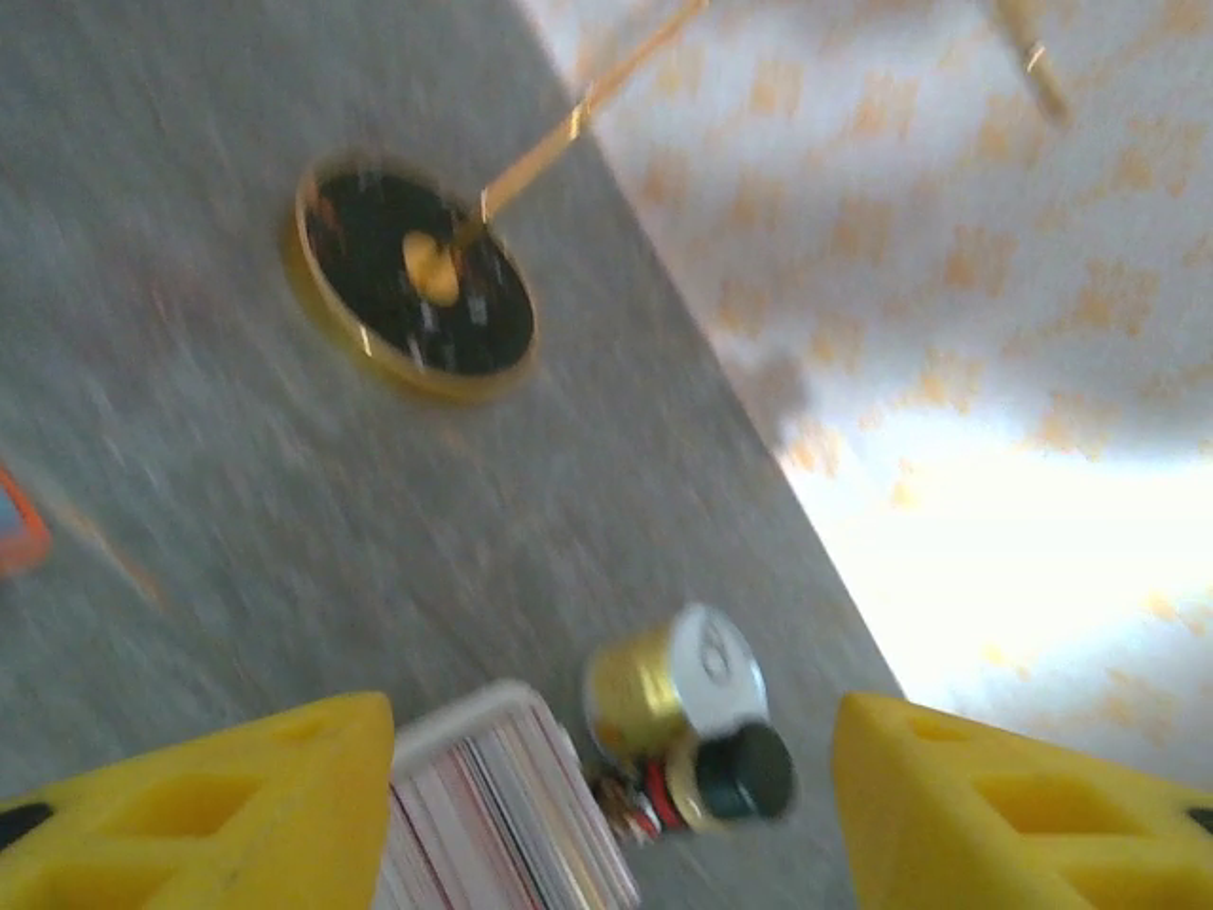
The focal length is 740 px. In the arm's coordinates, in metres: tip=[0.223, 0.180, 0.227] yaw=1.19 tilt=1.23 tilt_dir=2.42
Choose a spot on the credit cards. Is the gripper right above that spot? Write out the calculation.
Credit cards: pixel (514, 825)
Where the gripper would land: (109, 881)
Error right in the image ≈ 0.108 m
Error up in the image ≈ 0.022 m
Image right, in the arm's axes = (cos(yaw), sin(yaw)) = (cos(1.19), sin(1.19)) = (0.372, 0.928)
Image up, in the arm's axes = (-sin(yaw), cos(yaw)) = (-0.928, 0.372)
Move = error right × image right + error up × image up = 0.108 × (0.372, 0.928) + 0.022 × (-0.928, 0.372) = (0.020, 0.108) m
Target = tip + move = (0.223, 0.180) + (0.020, 0.108) = (0.243, 0.288) m
Length of the move = √(0.020² + 0.108²) = 0.110 m
Lined up (within 0.02 m)? 0.110 ≥ 0.02, so no
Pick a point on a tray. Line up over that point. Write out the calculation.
Tray: pixel (446, 728)
Where the gripper would land: (109, 881)
Error right in the image ≈ 0.081 m
Error up in the image ≈ 0.051 m
Image right, in the arm's axes = (cos(yaw), sin(yaw)) = (cos(1.19), sin(1.19)) = (0.372, 0.928)
Image up, in the arm's axes = (-sin(yaw), cos(yaw)) = (-0.928, 0.372)
Move = error right × image right + error up × image up = 0.081 × (0.372, 0.928) + 0.051 × (-0.928, 0.372) = (-0.017, 0.094) m
Target = tip + move = (0.223, 0.180) + (-0.017, 0.094) = (0.206, 0.274) m
Length of the move = √((-0.017)² + 0.094²) = 0.096 m
Lined up to begin with (within 0.02 m)? 0.096 ≥ 0.02, so no
